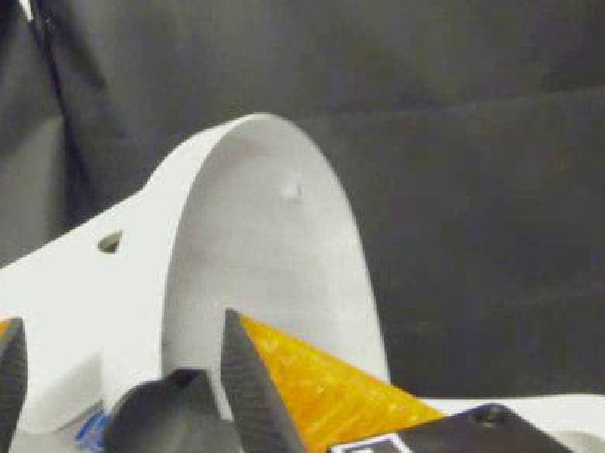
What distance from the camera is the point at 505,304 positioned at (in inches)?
30.05

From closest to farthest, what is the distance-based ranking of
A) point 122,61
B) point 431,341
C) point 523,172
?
1. point 122,61
2. point 523,172
3. point 431,341

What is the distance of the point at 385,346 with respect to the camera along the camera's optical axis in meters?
0.791

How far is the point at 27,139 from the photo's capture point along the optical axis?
1.737 ft

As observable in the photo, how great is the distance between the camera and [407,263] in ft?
2.404

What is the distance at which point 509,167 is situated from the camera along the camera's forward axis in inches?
26.56

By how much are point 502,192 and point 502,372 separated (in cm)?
37.6

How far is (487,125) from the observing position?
0.650 metres

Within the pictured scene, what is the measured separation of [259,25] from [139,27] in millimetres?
156

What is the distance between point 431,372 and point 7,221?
2.277 feet

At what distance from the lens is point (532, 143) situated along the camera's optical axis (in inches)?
26.00

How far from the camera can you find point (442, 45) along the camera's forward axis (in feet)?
1.984

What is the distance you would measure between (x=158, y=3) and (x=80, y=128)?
0.724 ft

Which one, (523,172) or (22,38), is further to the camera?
(523,172)

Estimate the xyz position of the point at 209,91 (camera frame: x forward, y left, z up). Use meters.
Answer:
(0.620, 0.114, 0.197)

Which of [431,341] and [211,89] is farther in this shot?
[431,341]

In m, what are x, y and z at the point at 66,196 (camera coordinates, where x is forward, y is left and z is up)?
(0.582, 0.289, 0.037)
